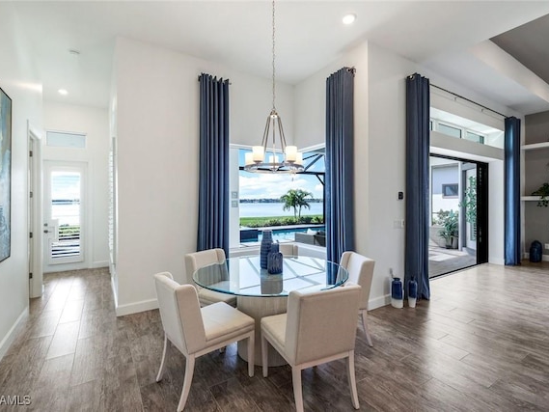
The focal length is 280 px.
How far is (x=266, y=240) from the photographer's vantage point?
9.34ft

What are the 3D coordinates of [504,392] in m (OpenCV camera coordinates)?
(1.73, 1.40, 2.10)

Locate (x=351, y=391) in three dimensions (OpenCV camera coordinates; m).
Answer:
(0.54, 1.29, 1.94)

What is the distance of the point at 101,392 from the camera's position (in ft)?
6.82

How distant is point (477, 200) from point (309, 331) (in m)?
6.67

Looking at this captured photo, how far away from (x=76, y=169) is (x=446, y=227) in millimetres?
9788

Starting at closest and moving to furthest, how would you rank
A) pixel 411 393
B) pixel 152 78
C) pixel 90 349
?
pixel 411 393
pixel 90 349
pixel 152 78

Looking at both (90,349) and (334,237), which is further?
(334,237)

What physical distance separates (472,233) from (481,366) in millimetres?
6331

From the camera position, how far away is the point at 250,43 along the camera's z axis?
12.2 ft

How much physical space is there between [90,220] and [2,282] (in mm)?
3570

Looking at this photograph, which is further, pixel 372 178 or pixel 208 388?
pixel 372 178

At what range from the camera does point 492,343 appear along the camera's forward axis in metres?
2.82

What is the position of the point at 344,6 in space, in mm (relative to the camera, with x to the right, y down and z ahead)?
(760, -2156, 2993)

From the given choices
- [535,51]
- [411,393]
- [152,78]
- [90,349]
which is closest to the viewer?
[411,393]

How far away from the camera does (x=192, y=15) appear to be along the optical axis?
10.3ft

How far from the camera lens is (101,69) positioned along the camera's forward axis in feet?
14.3

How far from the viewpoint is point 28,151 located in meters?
3.61

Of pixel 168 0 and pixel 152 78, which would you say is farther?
pixel 152 78

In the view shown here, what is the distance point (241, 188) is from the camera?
5313mm

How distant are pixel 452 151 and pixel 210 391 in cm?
534

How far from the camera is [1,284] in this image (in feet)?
8.56

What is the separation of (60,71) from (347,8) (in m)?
4.45
